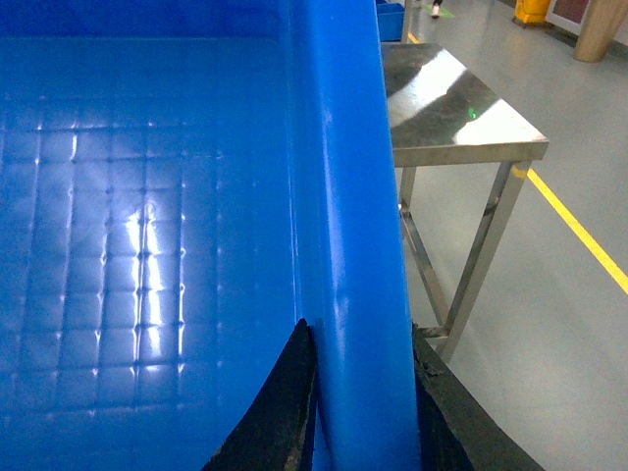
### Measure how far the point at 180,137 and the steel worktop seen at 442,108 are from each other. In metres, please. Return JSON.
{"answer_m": 0.675}

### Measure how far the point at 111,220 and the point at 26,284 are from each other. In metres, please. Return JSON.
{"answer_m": 0.058}

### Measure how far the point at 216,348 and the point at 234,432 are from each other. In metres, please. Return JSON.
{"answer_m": 0.164}

